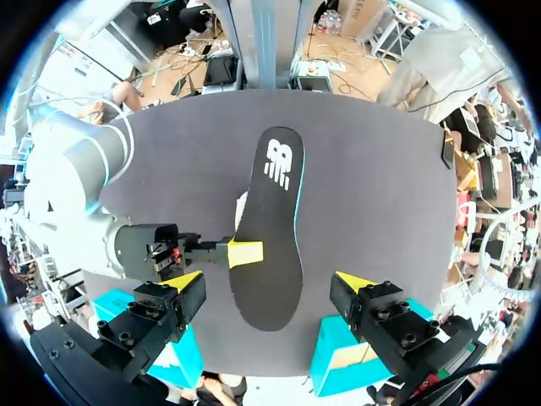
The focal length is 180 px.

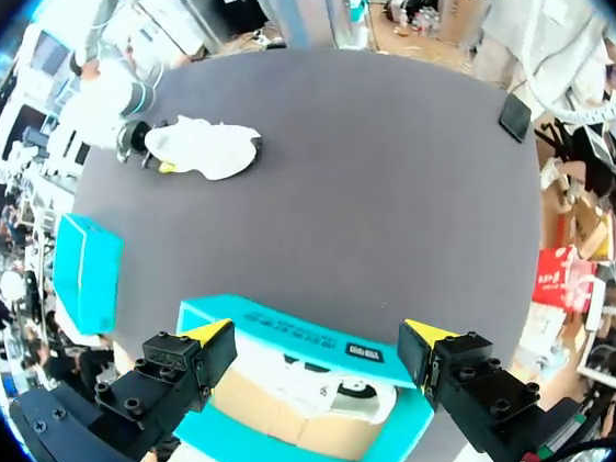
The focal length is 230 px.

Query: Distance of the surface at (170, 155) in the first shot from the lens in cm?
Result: ~42.5 cm.
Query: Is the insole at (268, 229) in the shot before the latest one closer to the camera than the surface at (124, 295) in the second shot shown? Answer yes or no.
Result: Yes.
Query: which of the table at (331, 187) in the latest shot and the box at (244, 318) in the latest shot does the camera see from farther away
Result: The table.
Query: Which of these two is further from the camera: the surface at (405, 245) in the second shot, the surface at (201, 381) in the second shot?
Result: The surface at (405, 245) in the second shot.
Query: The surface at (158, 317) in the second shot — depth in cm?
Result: ~44.9 cm.
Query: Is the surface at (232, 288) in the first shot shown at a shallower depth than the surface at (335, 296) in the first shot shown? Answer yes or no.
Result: No.
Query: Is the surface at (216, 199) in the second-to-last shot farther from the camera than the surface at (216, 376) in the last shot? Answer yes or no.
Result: Yes.
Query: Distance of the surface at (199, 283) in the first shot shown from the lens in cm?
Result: ~9.3 cm.
